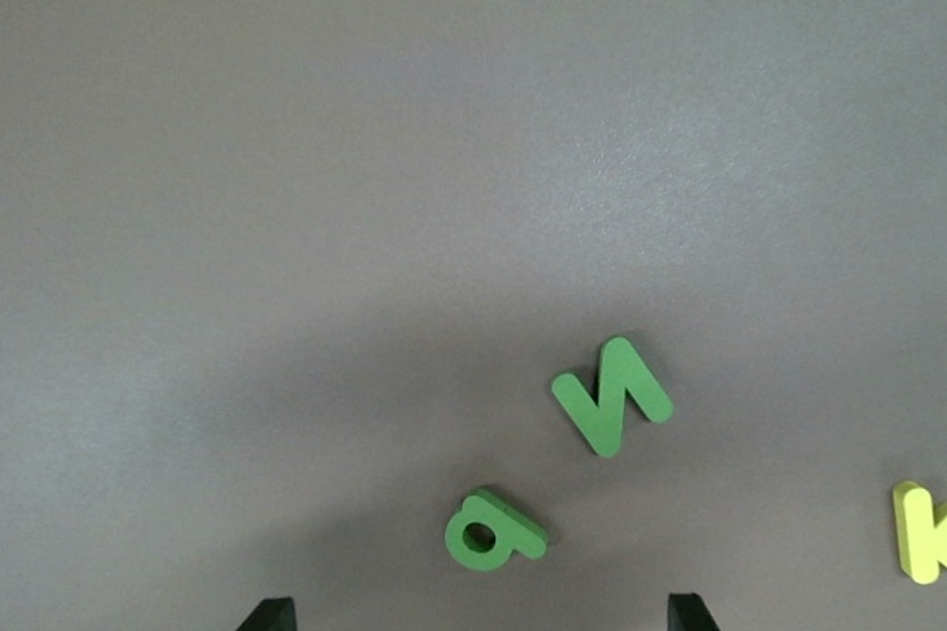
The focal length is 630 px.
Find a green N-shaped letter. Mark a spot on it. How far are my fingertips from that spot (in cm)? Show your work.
Where the fingertips would meet: pixel (483, 605), depth ≈ 16.4 cm
Green N-shaped letter: pixel (625, 374), depth ≈ 20.3 cm
Forward = object depth - fingertip depth = 20.3 - 16.4 = 3.9 cm
Right of the fingertips ≈ 4.3 cm
Down from the fingertips ≈ -6.0 cm
Distance = √(forward² + right² + down²) = √(3.9² + 4.3² + (-6.0)²) = 8.3 cm
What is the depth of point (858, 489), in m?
0.21
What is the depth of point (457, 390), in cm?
21.5
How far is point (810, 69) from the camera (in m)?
0.19
